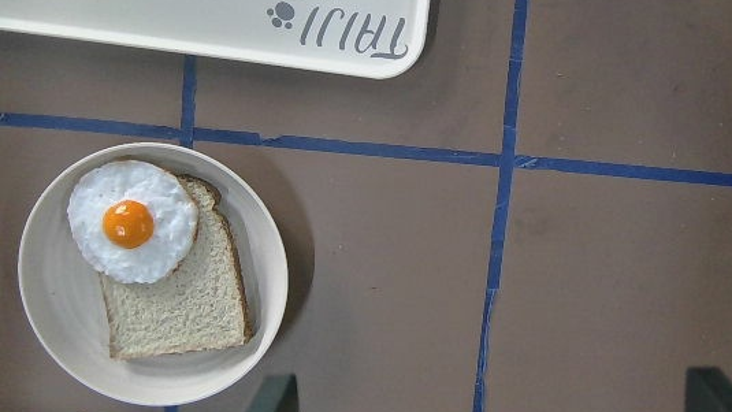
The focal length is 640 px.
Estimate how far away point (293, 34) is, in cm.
47.5
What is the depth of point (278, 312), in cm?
46.9
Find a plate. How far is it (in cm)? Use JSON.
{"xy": [59, 285], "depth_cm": 48.0}
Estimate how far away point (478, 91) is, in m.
0.483
